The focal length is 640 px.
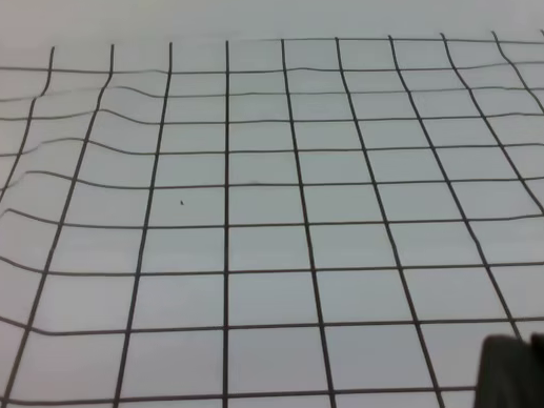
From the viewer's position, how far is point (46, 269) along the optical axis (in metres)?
0.338

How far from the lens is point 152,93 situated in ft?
1.604

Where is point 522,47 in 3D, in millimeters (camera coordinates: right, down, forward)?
(224, -140, 584)

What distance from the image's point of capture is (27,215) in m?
0.371

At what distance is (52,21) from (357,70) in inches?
10.06

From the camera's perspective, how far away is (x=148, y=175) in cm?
40.9

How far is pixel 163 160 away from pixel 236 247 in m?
0.096

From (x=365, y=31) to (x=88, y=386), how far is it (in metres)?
0.403

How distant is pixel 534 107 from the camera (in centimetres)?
50.4

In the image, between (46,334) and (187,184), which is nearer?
(46,334)

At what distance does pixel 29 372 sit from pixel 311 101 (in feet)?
0.959

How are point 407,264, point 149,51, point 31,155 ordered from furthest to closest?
point 149,51 > point 31,155 > point 407,264

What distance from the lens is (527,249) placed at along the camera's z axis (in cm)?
37.5

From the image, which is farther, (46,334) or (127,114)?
(127,114)

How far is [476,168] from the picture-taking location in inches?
17.17

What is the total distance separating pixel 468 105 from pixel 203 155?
0.215 meters

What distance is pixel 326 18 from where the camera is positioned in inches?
21.98

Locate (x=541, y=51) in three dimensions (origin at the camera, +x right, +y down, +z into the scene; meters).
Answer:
(0.239, -0.136, 0.581)

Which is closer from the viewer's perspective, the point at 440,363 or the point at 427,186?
the point at 440,363

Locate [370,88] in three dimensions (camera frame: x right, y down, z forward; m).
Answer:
(0.079, -0.092, 0.513)

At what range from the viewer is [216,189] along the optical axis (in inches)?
15.80

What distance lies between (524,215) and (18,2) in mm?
416

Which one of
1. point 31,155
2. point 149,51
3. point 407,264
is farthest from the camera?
point 149,51
